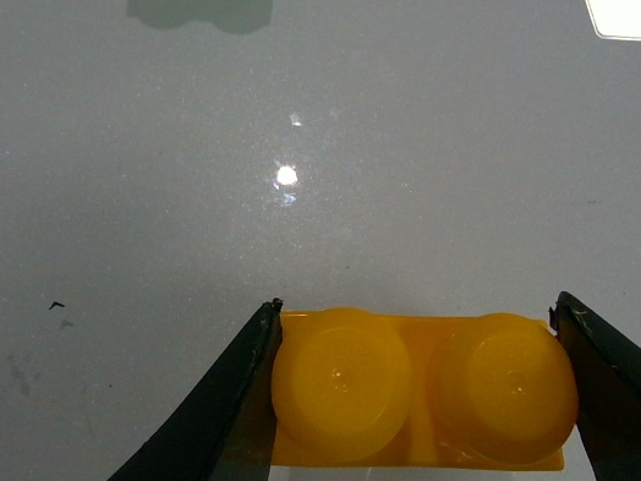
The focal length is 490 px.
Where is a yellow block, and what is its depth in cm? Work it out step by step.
Pixel: (374, 389)
Edge pixels: (272, 386), (576, 392)
Size in pixels = √((576 − 272)² + (392 − 386)²) = 304 px
Real size ≈ 5.3 cm
Depth = focal length × real size ÷ size in pixels = 490 × 5.3 ÷ 304 = 8.5 cm
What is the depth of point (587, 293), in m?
0.169
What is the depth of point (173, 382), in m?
0.146
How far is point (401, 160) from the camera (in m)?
0.188
